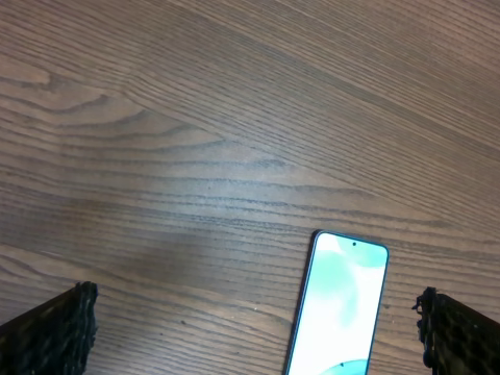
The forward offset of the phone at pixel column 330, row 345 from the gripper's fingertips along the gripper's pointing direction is 12.8 centimetres.
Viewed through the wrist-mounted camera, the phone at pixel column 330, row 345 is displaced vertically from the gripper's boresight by 17.4 centimetres down.
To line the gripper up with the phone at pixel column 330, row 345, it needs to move 5.8 centimetres to the right.
